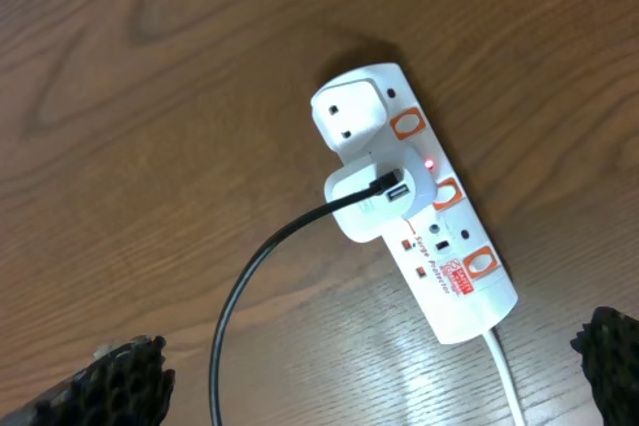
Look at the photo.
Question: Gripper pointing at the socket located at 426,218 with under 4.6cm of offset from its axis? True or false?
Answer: false

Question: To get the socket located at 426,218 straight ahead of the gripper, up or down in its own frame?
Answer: down

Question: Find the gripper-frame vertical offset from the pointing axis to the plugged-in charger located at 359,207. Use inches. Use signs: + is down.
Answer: 1.7

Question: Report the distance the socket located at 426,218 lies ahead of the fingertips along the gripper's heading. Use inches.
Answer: 7.5

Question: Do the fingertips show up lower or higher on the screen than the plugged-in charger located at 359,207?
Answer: lower

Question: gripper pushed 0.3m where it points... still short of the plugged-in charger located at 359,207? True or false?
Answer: false

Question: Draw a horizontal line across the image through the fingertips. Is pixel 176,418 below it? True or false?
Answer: true

